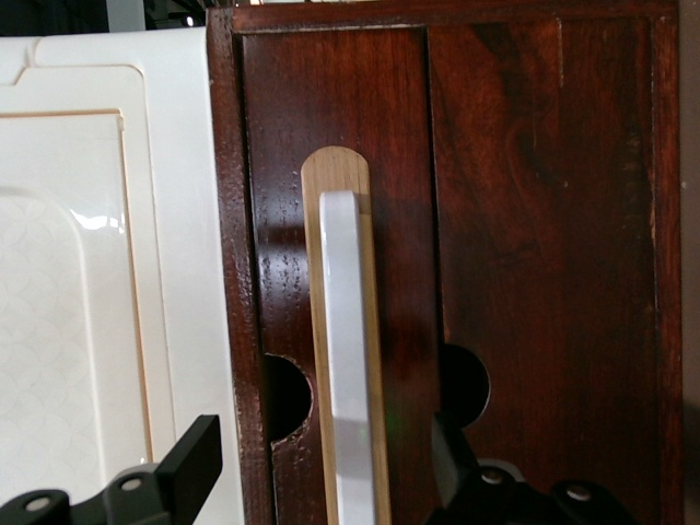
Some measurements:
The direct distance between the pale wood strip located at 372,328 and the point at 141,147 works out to 126 millimeters.
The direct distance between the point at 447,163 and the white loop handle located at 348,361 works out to 93 millimeters.
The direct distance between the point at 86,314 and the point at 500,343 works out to 186 millimeters.
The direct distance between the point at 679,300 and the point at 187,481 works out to 208 millimeters.
